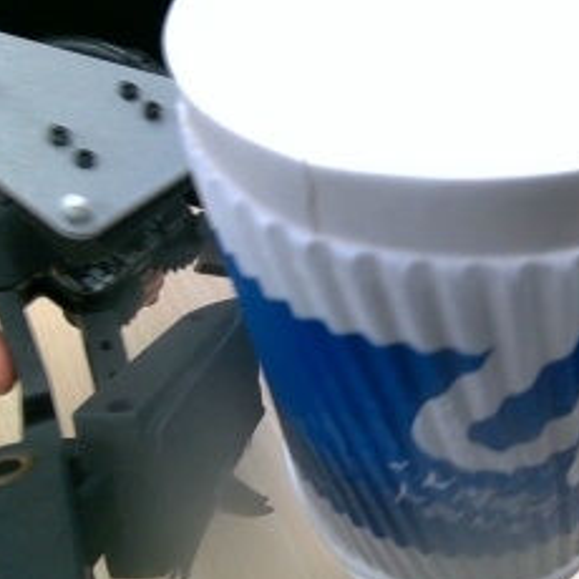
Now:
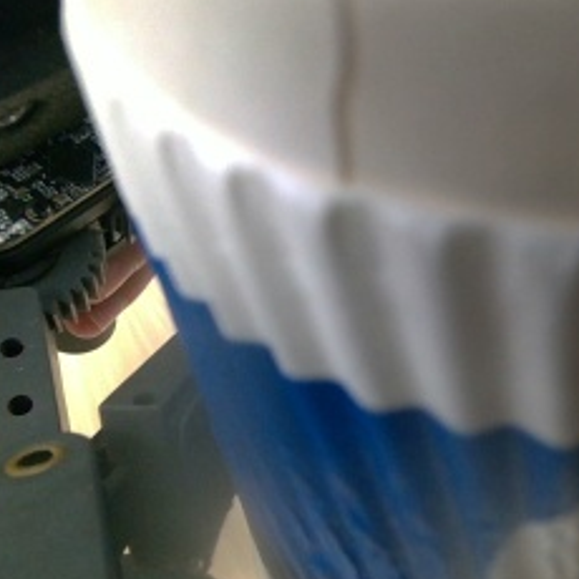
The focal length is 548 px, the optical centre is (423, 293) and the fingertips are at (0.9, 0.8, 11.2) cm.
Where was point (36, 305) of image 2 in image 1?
[116, 321]
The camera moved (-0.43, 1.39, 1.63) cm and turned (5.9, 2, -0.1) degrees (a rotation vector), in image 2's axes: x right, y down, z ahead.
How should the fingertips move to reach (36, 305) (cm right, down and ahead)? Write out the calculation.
Same point in image 1: (116, 321)
Lens distortion: small
Without the rotation = (116, 321) rotated by (-5.9, -2, 0.1) degrees = (87, 379)
Disparity in y = 379 - 305 = 74 px
Pixels from centre = 379 - 293 = 86 px
Depth = (focal length × move down - pixels from centre × move ahead) / disparity = (548 × 1.39 - 86 × 1.63) / 74 = (761.72 - 140.18) / 74 = 621.54 / 74 = 8.4 cm
Right of the camera = (x - centre x) × depth / focal length = (36 - 423) × 8.4 / 548 = -5.9 cm
Down from the camera = (y - centre y) × depth / focal length = (305 - 293) × 8.4 / 548 = 0.2 cm
From the fingertips = (right, down, depth) - fingertips = (-5.9, 0.2, 8.4) - (0.9, 0.8, 11.2) = (-6.8, -0.6, -2.8) cm
Would closing now pinch that exact spot? no
